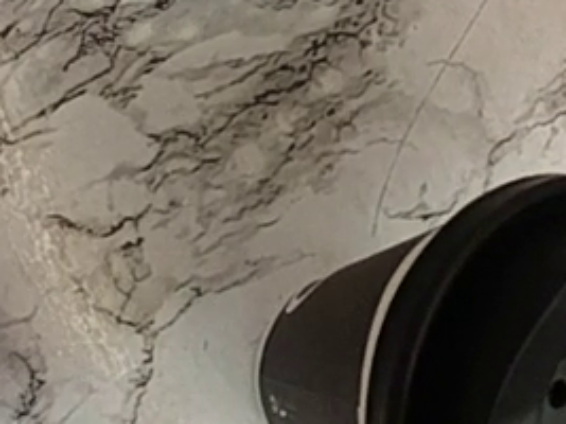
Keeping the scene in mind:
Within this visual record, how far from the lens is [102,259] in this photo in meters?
0.207

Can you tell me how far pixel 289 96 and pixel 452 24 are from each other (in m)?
0.077

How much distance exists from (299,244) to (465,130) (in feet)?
0.260

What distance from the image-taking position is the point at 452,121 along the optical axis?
0.256 metres

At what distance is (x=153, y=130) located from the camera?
21.8cm

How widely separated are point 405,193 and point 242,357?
0.080 meters

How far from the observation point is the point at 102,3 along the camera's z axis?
217 mm

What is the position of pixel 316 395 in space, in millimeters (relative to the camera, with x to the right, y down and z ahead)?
(7, 39, 150)

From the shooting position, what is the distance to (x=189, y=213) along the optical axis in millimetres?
218

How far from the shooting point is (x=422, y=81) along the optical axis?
0.254m

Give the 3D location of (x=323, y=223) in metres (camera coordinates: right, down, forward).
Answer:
(0.013, 0.004, 0.233)

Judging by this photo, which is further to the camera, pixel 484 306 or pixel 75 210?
pixel 75 210

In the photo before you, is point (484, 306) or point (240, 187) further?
point (240, 187)

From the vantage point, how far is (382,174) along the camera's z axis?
243 mm

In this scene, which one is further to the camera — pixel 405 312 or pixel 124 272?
pixel 124 272

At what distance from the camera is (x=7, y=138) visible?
202mm

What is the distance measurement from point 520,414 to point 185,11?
171mm

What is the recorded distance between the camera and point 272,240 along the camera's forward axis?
0.742 feet

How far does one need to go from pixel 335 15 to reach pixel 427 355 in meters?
0.164

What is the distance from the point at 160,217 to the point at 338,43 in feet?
0.287

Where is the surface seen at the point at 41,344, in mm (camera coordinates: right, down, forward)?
(-70, 39, 198)
